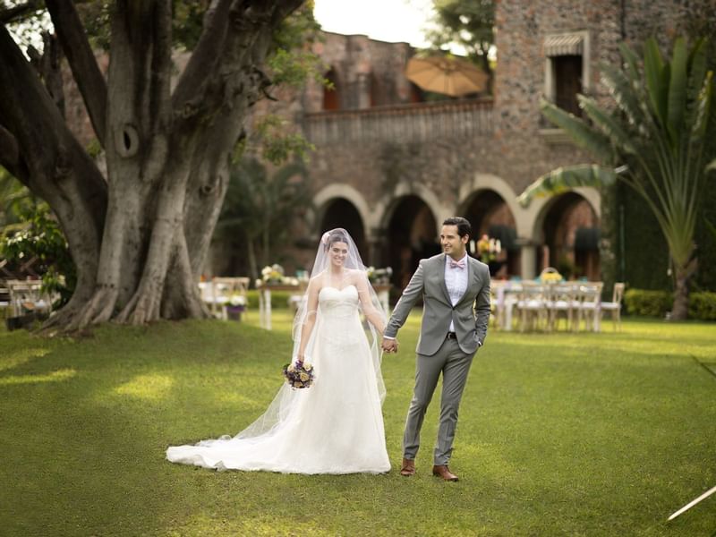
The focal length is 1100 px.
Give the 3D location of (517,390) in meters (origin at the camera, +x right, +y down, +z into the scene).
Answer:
(1.77, 1.36, 12.18)

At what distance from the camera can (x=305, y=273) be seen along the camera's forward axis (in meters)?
22.8

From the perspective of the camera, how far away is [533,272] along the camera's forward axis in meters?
29.0

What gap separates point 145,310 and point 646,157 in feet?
48.6

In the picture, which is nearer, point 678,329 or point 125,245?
point 125,245

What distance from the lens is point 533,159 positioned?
28469 millimetres

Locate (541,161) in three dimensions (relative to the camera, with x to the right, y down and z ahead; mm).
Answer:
(4750, -2762, 28328)

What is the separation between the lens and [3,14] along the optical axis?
15859 millimetres

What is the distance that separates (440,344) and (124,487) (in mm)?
2297

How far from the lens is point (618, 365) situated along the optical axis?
14.5 metres

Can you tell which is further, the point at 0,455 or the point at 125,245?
the point at 125,245

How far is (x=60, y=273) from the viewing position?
59.4ft

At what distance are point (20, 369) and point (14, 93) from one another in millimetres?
4544

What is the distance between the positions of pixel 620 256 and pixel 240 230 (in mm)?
10928

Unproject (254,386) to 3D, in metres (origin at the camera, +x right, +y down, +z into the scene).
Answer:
(-1.15, 1.31, 12.20)

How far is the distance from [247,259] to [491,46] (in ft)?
39.7

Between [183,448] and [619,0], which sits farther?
[619,0]

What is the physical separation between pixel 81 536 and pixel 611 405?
21.2ft

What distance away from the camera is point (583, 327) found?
896 inches

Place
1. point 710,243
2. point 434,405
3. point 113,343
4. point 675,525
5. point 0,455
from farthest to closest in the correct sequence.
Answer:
1. point 710,243
2. point 113,343
3. point 434,405
4. point 0,455
5. point 675,525

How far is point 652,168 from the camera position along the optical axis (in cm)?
2592

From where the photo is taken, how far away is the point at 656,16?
26.8m

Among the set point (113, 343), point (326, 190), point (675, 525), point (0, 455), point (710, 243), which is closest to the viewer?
point (675, 525)
